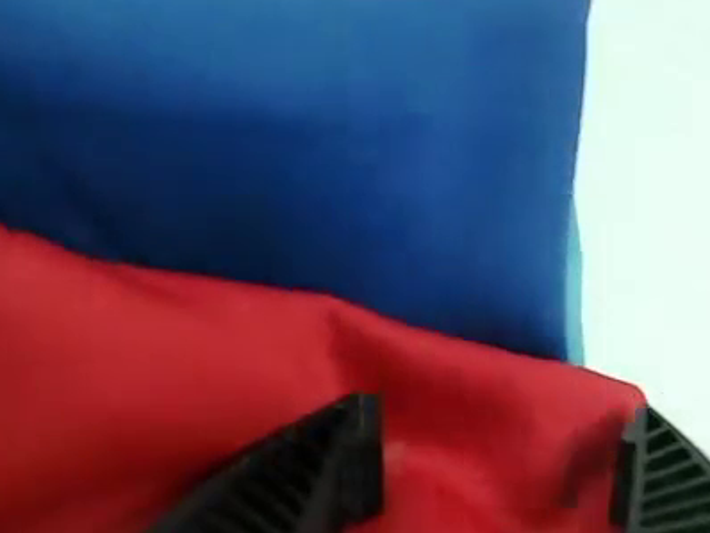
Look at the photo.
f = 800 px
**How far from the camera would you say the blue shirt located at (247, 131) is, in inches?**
About 5.0 inches

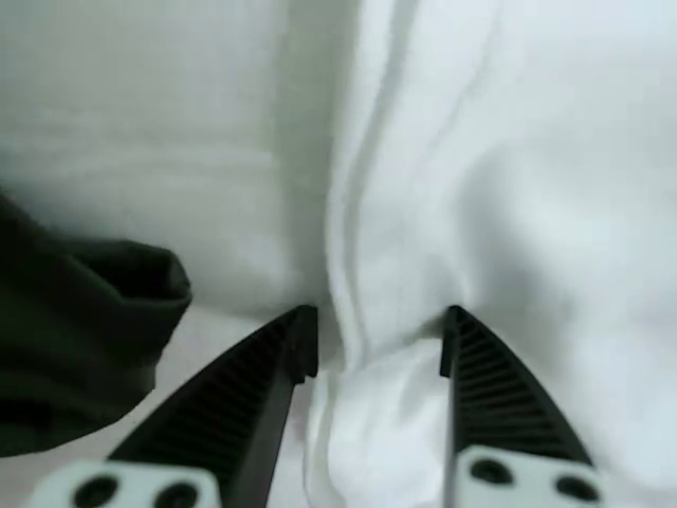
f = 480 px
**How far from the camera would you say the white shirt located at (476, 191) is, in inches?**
About 4.5 inches

